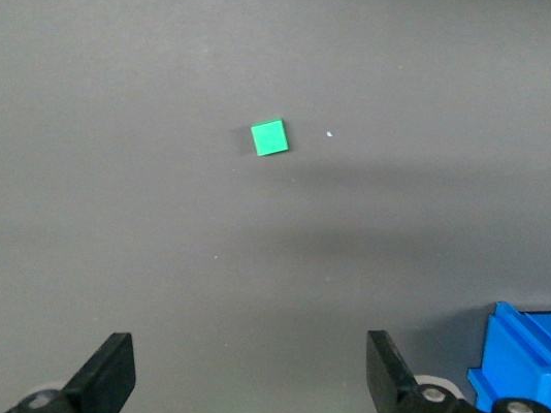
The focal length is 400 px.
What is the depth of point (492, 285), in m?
0.56
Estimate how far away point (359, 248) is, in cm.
54.2
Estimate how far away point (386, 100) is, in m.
0.48
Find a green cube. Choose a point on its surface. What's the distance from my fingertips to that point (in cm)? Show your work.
Where the fingertips would meet: at (251, 358), depth ~ 16.4 cm
Green cube: at (269, 137), depth ~ 48.1 cm
Ahead = object depth - fingertip depth = 48.1 - 16.4 = 31.7 cm
Right of the fingertips ~ 0.2 cm
Down from the fingertips ~ -14.5 cm
Total distance = sqrt(ahead**2 + right**2 + down**2) = sqrt(31.7**2 + 0.2**2 + (-14.5)**2) = 34.9 cm
